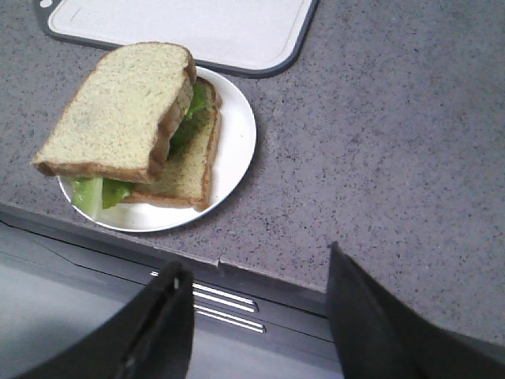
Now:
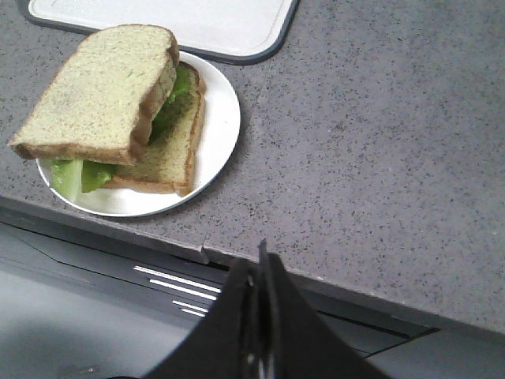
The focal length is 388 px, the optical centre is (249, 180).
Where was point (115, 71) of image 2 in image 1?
[134, 89]
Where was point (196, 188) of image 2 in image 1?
[213, 203]
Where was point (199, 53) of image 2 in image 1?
[214, 67]
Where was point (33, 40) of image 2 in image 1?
[53, 55]
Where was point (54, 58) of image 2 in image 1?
[74, 73]
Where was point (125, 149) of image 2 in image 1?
[144, 169]
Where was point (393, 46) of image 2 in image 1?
[410, 58]
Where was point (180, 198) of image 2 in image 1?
[197, 213]
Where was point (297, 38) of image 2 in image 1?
[313, 50]
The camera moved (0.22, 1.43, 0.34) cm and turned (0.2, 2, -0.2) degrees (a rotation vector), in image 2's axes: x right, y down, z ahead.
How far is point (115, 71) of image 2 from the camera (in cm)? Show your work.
In image 1: (134, 89)
Lens distortion: small
Corrected for the turn = (134, 89) rotated by (-0.2, -2, 0.2) degrees = (120, 89)
Parallax in y = 89 - 71 = 18 px
Pixels from centre = 89 - 180 = -91 px
Depth = (focal length × move down - pixels from centre × move ahead) / parallax = (388 × 1.43 - (-91) × 0.34) / 18 = (554.84 - (-30.94)) / 18 = 585.78 / 18 = 32.5 cm
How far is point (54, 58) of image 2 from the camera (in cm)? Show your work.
In image 1: (74, 73)
Lens distortion: small
Corrected for the turn = (74, 73) rotated by (-0.2, -2, 0.2) degrees = (58, 72)
Parallax in y = 72 - 58 = 14 px
Pixels from centre = 72 - 180 = -108 px
Depth = (focal length × move down - pixels from centre × move ahead) / parallax = (388 × 1.43 - (-108) × 0.34) / 14 = (554.84 - (-36.72)) / 14 = 591.56 / 14 = 42.3 cm
